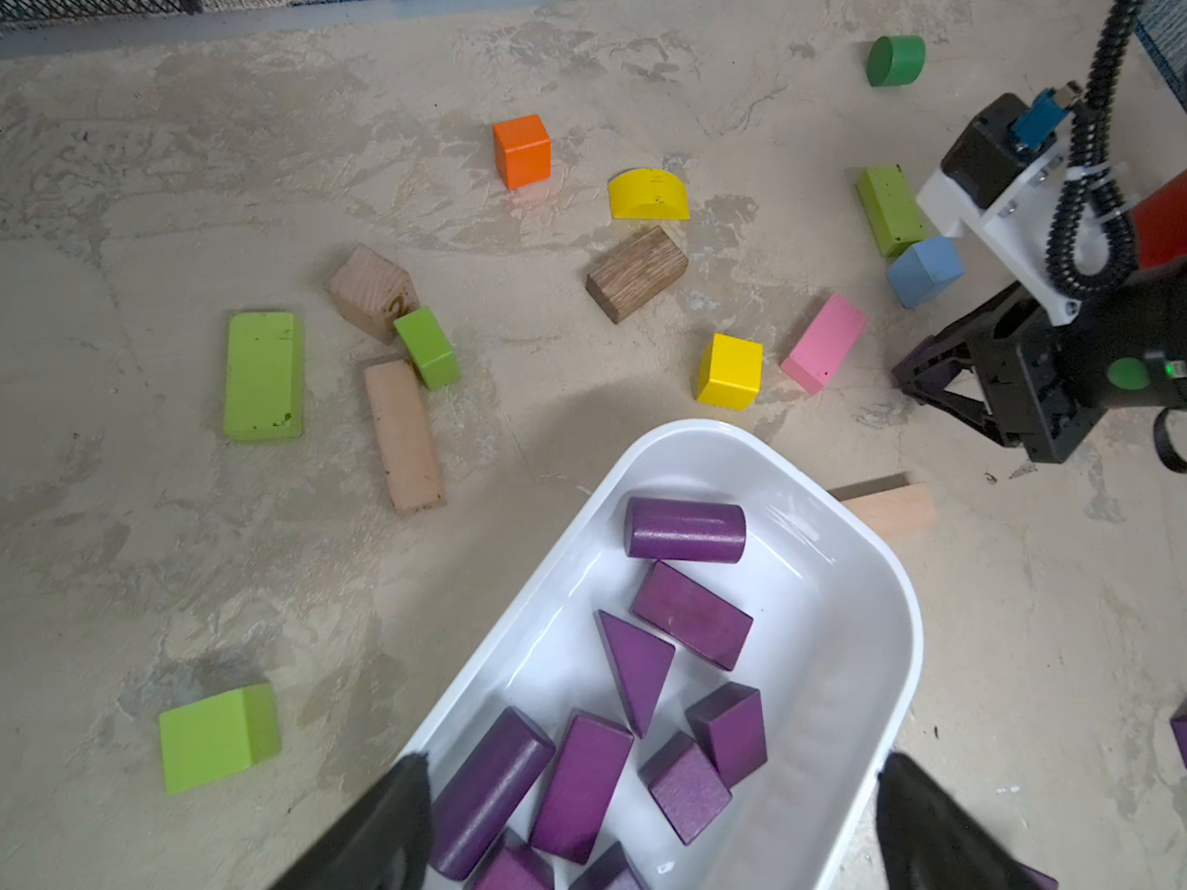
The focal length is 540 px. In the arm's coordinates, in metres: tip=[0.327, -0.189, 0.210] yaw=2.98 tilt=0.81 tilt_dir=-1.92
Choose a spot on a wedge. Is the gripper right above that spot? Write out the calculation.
Wedge: at (636, 667)
Spot straight below the gripper: (585, 702)
Error right in the image ~ 0.021 m
Error up in the image ~ 0.016 m
Image right, in the arm's axes = (cos(yaw), sin(yaw)) = (cos(2.98), sin(2.98)) = (-0.987, 0.161)
Image up, in the arm's axes = (-sin(yaw), cos(yaw)) = (-0.161, -0.987)
Move = error right * image right + error up * image up = 0.021 * (-0.987, 0.161) + 0.016 * (-0.161, -0.987) = (-0.023, -0.012) m
Goal = tip + move = (0.327, -0.189) + (-0.023, -0.012) = (0.304, -0.201) m
Distance to move = sqrt((-0.023)**2 + (-0.012)**2) = 0.026 m
Lined up (within 0.02 m)? 0.026 >= 0.02, so no
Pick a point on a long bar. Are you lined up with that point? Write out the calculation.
Long bar: at (487, 791)
Spot straight below the gripper: (585, 702)
Error right in the image ~ -0.041 m
Error up in the image ~ -0.030 m
Image right, in the arm's axes = (cos(yaw), sin(yaw)) = (cos(2.98), sin(2.98)) = (-0.987, 0.161)
Image up, in the arm's axes = (-sin(yaw), cos(yaw)) = (-0.161, -0.987)
Move = error right * image right + error up * image up = -0.041 * (-0.987, 0.161) + (-0.030) * (-0.161, -0.987) = (0.045, 0.023) m
Goal = tip + move = (0.327, -0.189) + (0.045, 0.023) = (0.372, -0.166) m
Distance to move = sqrt(0.045**2 + 0.023**2) = 0.051 m
Lined up (within 0.02 m)? 0.051 >= 0.02, so no
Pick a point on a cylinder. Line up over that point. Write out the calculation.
Cylinder: at (684, 527)
Spot straight below the gripper: (585, 702)
Error right in the image ~ 0.044 m
Error up in the image ~ 0.078 m
Image right, in the arm's axes = (cos(yaw), sin(yaw)) = (cos(2.98), sin(2.98)) = (-0.987, 0.161)
Image up, in the arm's axes = (-sin(yaw), cos(yaw)) = (-0.161, -0.987)
Move = error right * image right + error up * image up = 0.044 * (-0.987, 0.161) + 0.078 * (-0.161, -0.987) = (-0.056, -0.070) m
Goal = tip + move = (0.327, -0.189) + (-0.056, -0.070) = (0.271, -0.259) m
Distance to move = sqrt((-0.056)**2 + (-0.070)**2) = 0.090 m
Already lined up (within 0.02 m)? 0.090 >= 0.02, so no
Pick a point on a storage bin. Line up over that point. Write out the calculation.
Storage bin: at (873, 587)
Spot straight below the gripper: (585, 702)
Error right in the image ~ 0.134 m
Error up in the image ~ 0.050 m
Image right, in the arm's axes = (cos(yaw), sin(yaw)) = (cos(2.98), sin(2.98)) = (-0.987, 0.161)
Image up, in the arm's axes = (-sin(yaw), cos(yaw)) = (-0.161, -0.987)
Move = error right * image right + error up * image up = 0.134 * (-0.987, 0.161) + 0.050 * (-0.161, -0.987) = (-0.140, -0.028) m
Goal = tip + move = (0.327, -0.189) + (-0.140, -0.028) = (0.187, -0.217) m
Distance to move = sqrt((-0.140)**2 + (-0.028)**2) = 0.143 m
Already lined up (within 0.02 m)? 0.143 >= 0.02, so no
